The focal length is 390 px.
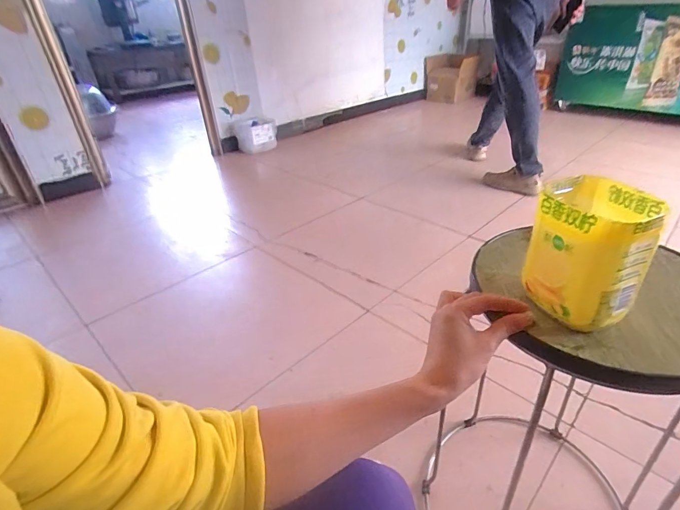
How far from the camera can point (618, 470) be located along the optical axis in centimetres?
77.0

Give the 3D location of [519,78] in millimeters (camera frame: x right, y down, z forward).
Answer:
(902, -886, 1904)

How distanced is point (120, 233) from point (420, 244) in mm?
1471

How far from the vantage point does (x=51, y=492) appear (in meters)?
0.225

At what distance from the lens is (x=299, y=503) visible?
34.4cm

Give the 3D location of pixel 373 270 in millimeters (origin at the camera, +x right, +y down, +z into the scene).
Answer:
(150, 69, 1703)

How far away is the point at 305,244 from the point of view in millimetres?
1902

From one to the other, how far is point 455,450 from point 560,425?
248 millimetres

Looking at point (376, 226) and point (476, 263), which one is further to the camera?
point (376, 226)

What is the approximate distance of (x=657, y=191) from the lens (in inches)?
76.10

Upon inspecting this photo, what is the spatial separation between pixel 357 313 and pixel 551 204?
944 mm

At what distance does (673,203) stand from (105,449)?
7.818 feet

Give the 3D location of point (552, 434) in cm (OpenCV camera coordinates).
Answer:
(47.0, 39.7, 83.2)

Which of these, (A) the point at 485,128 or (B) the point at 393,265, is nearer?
(B) the point at 393,265

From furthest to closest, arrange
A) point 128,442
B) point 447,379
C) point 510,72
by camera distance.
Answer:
point 510,72 > point 447,379 > point 128,442

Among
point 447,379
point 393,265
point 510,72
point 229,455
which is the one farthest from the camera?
point 510,72

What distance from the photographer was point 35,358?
21.6 centimetres

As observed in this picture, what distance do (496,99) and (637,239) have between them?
2.291m

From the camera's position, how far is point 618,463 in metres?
0.783

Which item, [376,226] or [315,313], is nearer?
[315,313]

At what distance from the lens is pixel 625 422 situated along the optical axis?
857 mm

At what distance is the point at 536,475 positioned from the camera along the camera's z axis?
2.517ft

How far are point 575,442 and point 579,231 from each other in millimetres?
712
